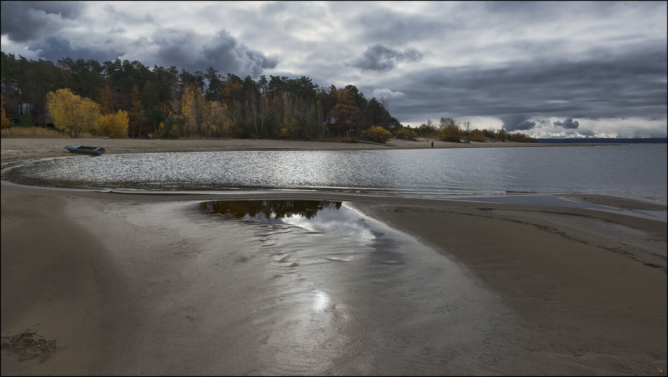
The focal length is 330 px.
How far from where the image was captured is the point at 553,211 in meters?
13.5

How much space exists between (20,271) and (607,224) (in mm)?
13685

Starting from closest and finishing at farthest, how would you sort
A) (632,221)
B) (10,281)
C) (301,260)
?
1. (10,281)
2. (301,260)
3. (632,221)

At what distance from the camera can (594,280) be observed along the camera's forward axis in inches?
239

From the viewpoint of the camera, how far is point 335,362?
3.88 meters

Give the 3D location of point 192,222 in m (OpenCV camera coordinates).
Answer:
(-4.60, 1.11, 10.74)

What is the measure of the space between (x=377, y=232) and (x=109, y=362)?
7770 mm

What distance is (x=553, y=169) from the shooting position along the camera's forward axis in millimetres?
33875

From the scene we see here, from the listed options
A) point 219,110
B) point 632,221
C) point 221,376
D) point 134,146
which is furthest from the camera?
point 219,110

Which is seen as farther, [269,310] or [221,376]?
[269,310]

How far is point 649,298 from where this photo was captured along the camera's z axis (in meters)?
4.96

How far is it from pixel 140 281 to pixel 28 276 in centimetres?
268

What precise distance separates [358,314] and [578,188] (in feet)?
70.0

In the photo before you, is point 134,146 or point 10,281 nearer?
point 10,281

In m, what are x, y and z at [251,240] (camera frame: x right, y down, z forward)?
(-2.21, 1.40, 8.93)

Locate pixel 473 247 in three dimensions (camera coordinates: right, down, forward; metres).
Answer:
(3.64, 1.53, 8.64)

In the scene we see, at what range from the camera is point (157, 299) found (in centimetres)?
511

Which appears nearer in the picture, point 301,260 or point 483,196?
point 301,260

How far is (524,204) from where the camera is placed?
49.8 ft

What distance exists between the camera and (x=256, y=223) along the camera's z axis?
438 inches

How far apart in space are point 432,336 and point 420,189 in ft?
54.7

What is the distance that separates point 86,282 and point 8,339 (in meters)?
1.90

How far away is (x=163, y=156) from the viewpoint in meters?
41.9
